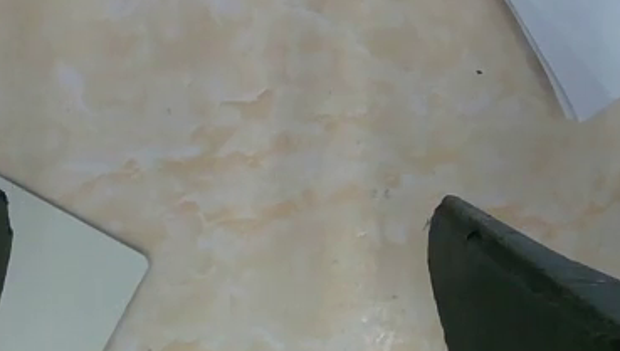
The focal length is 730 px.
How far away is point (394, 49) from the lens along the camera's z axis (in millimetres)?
400

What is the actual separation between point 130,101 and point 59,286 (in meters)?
0.099

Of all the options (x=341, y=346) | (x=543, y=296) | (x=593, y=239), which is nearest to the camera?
(x=543, y=296)

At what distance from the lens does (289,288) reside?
38.2 cm

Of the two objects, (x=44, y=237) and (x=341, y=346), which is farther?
(x=341, y=346)

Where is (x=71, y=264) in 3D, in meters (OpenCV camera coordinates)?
(-0.119, 0.044, 0.353)

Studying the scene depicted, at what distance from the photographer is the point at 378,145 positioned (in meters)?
0.396

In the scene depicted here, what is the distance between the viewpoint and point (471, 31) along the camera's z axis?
0.412 metres

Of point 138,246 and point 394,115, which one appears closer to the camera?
point 138,246

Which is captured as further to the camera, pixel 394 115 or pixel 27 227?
pixel 394 115

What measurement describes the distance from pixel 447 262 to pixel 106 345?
0.261 meters

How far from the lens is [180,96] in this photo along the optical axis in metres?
0.370

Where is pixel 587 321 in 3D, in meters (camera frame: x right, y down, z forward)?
(0.032, 0.017, 0.092)

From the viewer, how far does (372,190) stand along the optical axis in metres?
0.395

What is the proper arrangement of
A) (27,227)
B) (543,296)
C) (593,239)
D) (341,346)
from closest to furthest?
1. (543,296)
2. (27,227)
3. (341,346)
4. (593,239)

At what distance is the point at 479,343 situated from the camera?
12.6cm

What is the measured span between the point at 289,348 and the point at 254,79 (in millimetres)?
140

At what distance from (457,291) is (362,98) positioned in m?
0.266

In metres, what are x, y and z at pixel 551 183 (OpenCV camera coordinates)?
(0.131, 0.004, 0.421)

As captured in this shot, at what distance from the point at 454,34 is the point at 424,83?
1.30 inches

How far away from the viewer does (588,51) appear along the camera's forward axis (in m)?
0.429

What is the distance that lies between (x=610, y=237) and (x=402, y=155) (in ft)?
0.418

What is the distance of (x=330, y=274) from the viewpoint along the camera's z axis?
1.273 feet
